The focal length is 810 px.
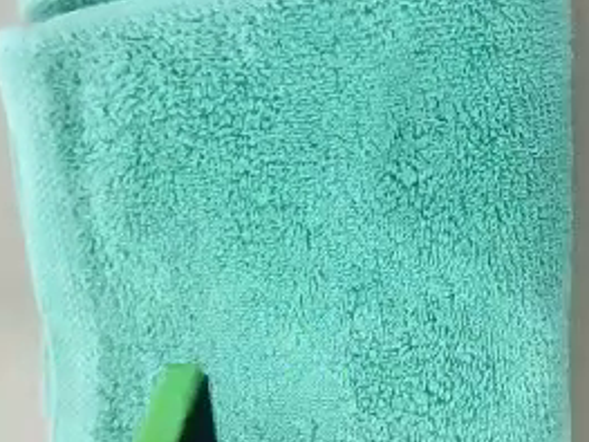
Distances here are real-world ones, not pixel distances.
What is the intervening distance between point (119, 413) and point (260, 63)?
4.65 inches

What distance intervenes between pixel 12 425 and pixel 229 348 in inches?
5.28

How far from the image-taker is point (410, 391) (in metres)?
0.209

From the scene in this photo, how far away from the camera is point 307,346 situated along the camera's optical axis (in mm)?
220

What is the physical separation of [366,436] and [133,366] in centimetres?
7.5

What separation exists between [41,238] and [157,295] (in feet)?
0.143

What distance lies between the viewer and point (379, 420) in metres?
0.216

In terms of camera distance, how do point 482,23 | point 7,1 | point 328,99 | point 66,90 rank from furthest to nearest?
point 7,1 → point 66,90 → point 328,99 → point 482,23

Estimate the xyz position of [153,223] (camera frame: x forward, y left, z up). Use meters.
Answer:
(0.231, 0.040, -0.001)

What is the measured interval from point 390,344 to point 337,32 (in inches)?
3.15

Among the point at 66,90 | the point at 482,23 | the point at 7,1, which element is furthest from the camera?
the point at 7,1

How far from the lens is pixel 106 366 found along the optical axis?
249mm

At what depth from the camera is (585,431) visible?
219 mm

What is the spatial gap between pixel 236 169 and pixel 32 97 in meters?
0.070

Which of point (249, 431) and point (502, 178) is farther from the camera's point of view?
point (249, 431)

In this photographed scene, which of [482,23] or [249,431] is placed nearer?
[482,23]

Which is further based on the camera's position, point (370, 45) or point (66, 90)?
point (66, 90)

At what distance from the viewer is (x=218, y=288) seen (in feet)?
0.747

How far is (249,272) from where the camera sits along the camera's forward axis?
222 millimetres

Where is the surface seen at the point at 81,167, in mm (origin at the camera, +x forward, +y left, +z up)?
(236, 63, 15)

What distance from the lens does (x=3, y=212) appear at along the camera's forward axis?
0.916 feet

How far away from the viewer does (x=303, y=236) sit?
212mm

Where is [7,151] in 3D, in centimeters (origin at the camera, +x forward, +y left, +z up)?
(27.1, 10.0, 2.3)
